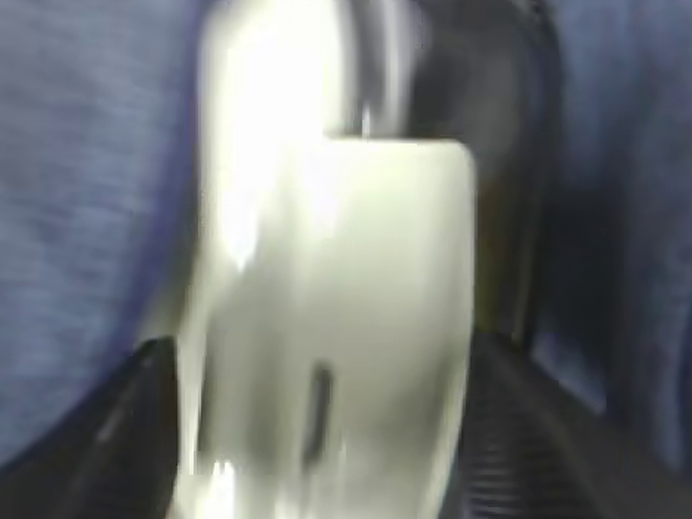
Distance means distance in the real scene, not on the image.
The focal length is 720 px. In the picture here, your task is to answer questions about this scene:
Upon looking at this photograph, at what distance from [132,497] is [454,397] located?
0.051 metres

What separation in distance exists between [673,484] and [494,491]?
32mm

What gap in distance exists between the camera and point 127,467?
9.3 cm

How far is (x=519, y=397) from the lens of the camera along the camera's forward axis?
3.82 inches

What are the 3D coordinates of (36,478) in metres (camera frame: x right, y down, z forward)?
(-0.034, 0.024, 0.079)

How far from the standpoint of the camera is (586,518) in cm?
7.4

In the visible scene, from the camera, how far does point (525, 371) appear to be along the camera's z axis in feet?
0.340

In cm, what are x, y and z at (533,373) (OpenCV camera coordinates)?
(2.6, 1.6, 10.4)

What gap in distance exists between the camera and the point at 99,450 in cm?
8.5

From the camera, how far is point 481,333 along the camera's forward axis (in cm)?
11.9

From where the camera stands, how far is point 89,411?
0.307ft

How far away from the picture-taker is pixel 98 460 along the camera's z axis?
0.273 feet

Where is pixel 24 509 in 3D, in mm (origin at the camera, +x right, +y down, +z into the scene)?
(-32, 25, 74)

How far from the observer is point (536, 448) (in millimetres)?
89
